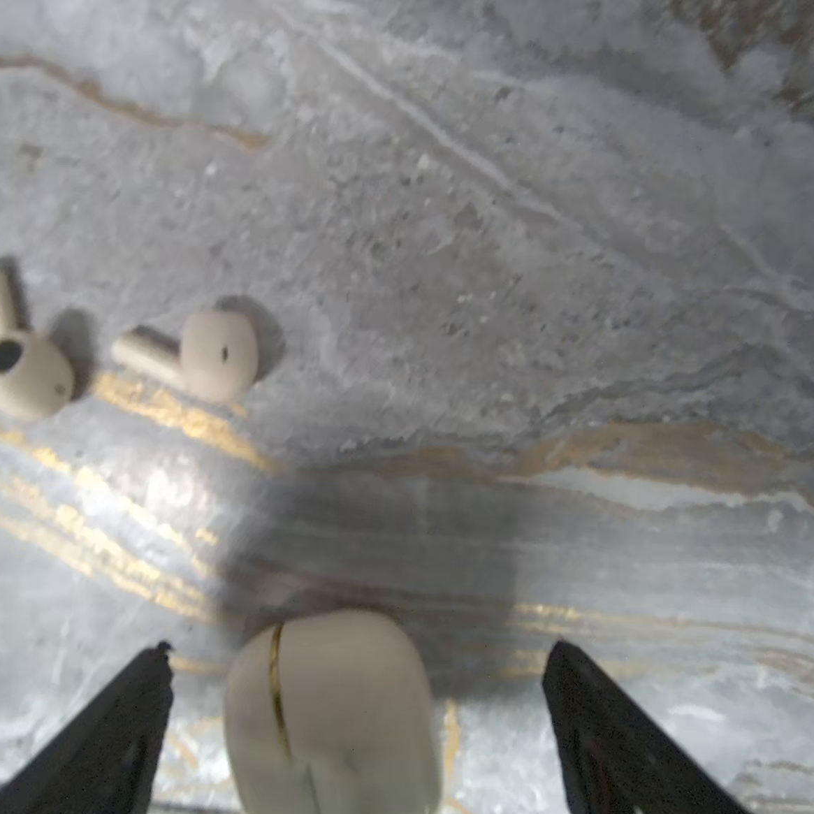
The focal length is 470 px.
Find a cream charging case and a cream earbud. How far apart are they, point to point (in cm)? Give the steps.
Cream charging case: pixel (330, 711), depth ~ 9.4 cm
Cream earbud: pixel (27, 379), depth ~ 9.0 cm
Offset in the image plane ~ 8.5 cm
Depth offset = 9.4 - 9.0 = 0.4 cm
Straight-line distance = sqrt(offset in the image plane**2 + depth offset**2) = sqrt(8.5**2 + 0.4**2) = 8.5 cm
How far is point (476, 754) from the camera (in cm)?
11.9
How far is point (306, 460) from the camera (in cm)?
10.7
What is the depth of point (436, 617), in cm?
11.3
